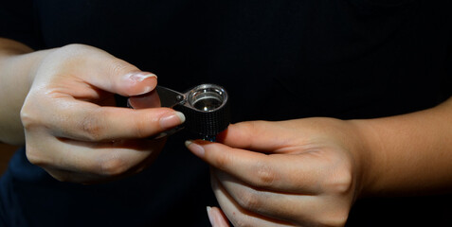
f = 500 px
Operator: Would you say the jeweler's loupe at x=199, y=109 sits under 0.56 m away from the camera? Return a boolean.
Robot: true
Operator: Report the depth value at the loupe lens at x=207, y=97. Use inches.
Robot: approx. 12.1 in
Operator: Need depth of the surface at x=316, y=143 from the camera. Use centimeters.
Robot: approx. 30.3 cm
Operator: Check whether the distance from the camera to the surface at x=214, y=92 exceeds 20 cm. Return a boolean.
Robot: true
